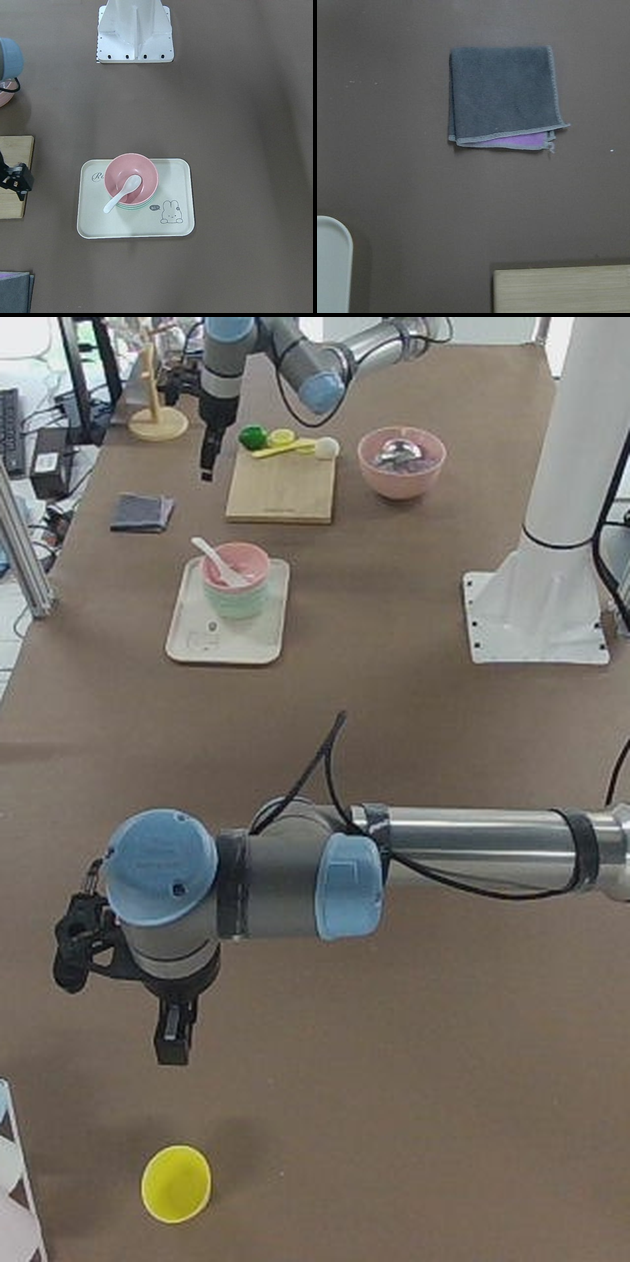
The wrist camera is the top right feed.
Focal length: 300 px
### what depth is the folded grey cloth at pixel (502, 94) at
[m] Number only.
0.353

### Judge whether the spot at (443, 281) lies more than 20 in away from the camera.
no

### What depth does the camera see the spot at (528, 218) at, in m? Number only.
0.337

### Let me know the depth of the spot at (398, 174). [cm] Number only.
33.6

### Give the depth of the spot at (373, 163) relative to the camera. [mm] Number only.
337

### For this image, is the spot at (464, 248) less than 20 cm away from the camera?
no

